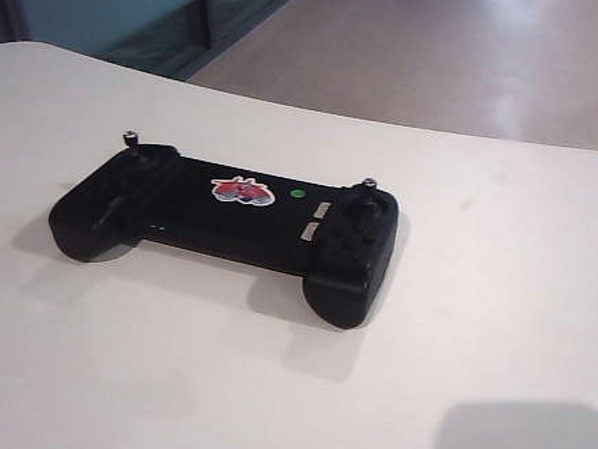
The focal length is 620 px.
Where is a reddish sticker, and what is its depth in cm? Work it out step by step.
Location: (239, 189)
Edges: (215, 186), (273, 194)
Size in the image = √((273 - 215)² + (194 - 186)²) = 59 px
Actual size ≈ 4.3 cm
Distance = focal length · actual size / size in the image = 620 · 4.3 / 59 = 45.2 cm
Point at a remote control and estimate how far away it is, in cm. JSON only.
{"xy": [326, 234], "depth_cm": 38.3}
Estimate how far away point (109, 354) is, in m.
0.355
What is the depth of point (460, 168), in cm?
51.8
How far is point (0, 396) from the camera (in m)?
0.332
